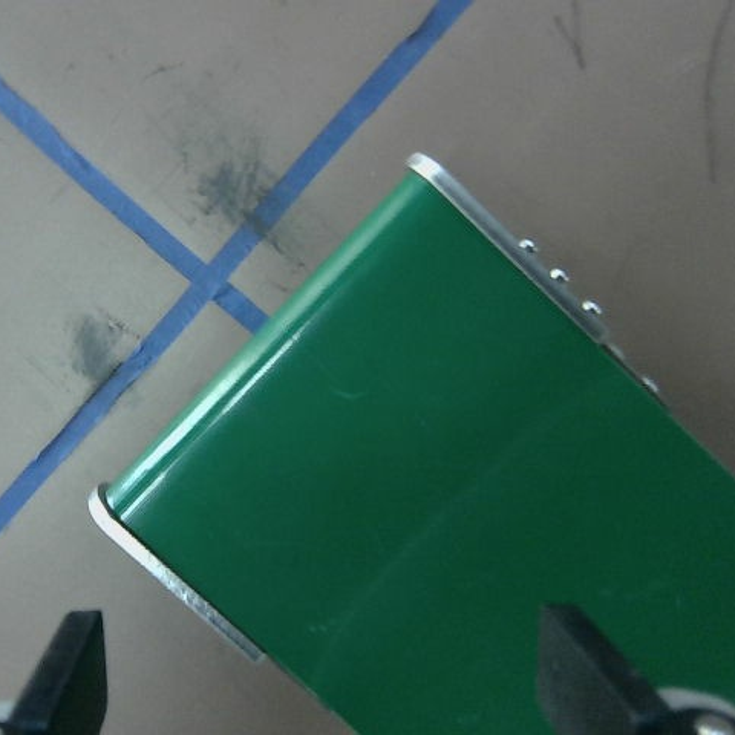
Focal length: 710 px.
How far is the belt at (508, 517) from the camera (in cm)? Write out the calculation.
True span: about 15.0 cm
Edges: (329, 707), (642, 378)
Span in the image = sqrt((642 - 329)^2 + (707 - 378)^2) = 454 px
Distance = focal length * true span / span in the image = 710 * 15.0 / 454 = 23.5 cm
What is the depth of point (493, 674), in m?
0.237
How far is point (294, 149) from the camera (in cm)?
28.6
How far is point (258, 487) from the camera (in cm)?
23.4
